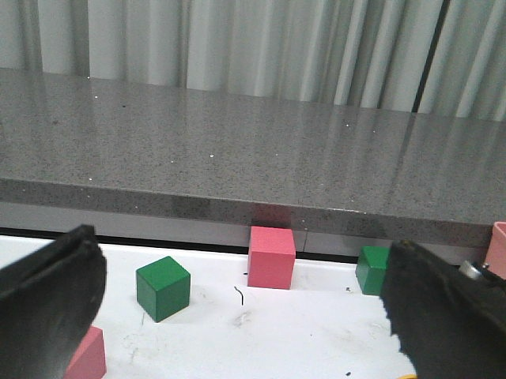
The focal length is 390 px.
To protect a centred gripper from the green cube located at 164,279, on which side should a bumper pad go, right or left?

left

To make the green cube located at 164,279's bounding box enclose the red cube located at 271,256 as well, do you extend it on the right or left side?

right

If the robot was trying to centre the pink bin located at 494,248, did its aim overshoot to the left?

yes

